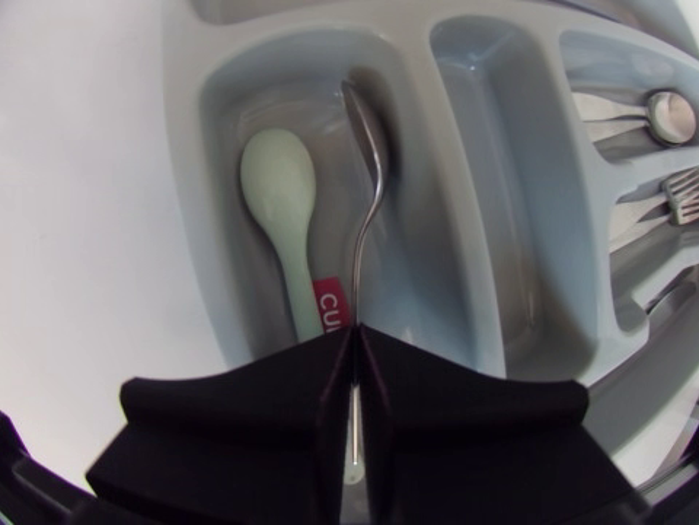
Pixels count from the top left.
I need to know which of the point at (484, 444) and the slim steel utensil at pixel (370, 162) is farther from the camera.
The slim steel utensil at pixel (370, 162)
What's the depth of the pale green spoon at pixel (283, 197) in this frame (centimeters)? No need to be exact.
10 centimeters
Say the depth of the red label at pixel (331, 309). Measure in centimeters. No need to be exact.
11 centimeters
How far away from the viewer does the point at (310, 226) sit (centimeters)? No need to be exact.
11 centimeters
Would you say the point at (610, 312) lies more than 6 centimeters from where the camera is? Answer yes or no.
Yes
